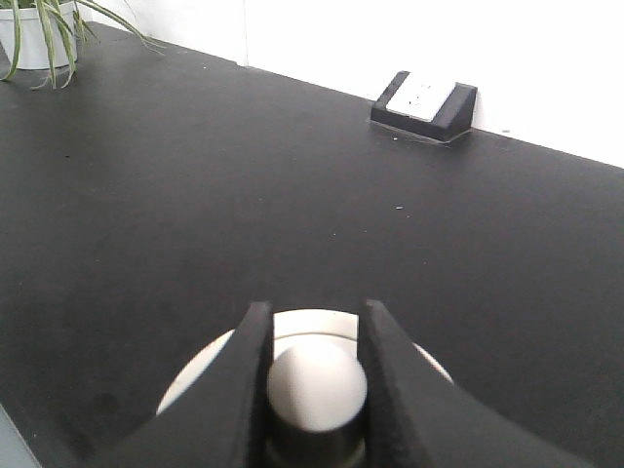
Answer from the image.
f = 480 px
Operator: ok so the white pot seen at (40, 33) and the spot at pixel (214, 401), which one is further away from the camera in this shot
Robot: the white pot seen at (40, 33)
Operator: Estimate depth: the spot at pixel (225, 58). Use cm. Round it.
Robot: 119 cm
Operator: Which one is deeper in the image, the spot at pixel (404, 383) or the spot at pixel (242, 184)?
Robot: the spot at pixel (242, 184)
